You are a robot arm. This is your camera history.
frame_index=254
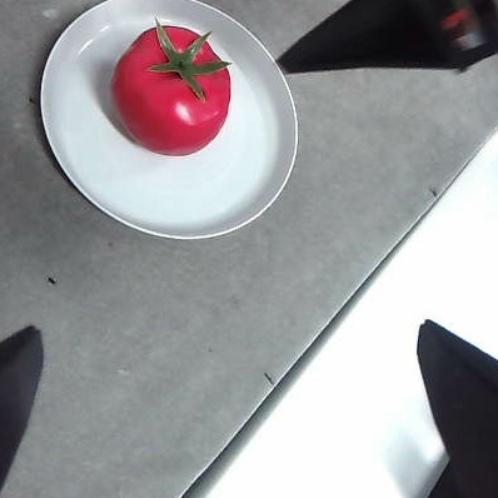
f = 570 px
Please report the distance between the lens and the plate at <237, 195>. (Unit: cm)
~41.7 cm.

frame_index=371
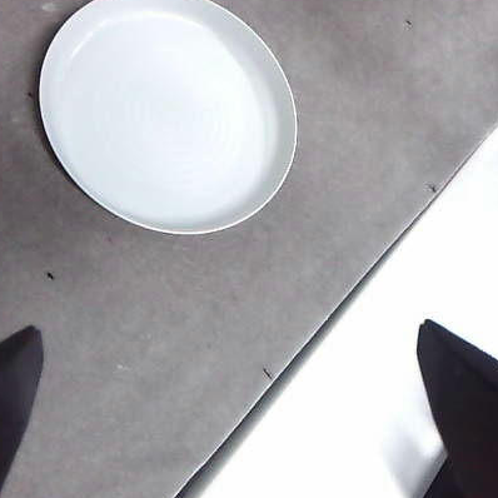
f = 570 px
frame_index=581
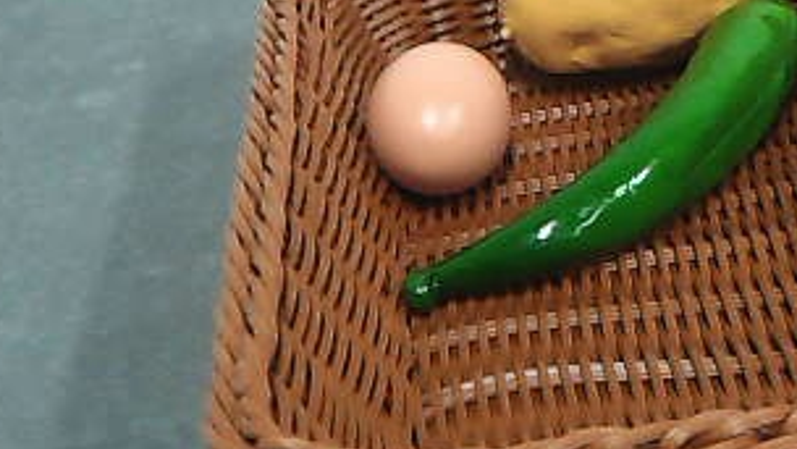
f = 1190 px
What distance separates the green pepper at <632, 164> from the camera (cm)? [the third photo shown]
~32.0 cm.

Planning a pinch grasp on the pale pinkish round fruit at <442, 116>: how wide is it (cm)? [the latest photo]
~4.2 cm.

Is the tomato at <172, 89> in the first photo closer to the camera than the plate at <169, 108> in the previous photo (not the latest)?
Yes.

